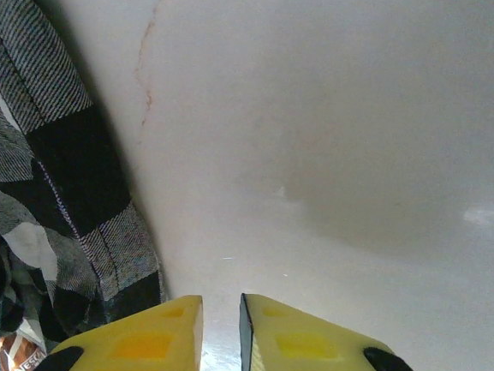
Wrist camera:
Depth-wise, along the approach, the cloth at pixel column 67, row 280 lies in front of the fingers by 0.074 meters.
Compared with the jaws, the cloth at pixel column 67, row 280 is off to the left.
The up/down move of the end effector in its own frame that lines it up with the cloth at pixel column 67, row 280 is 0.056 meters down.
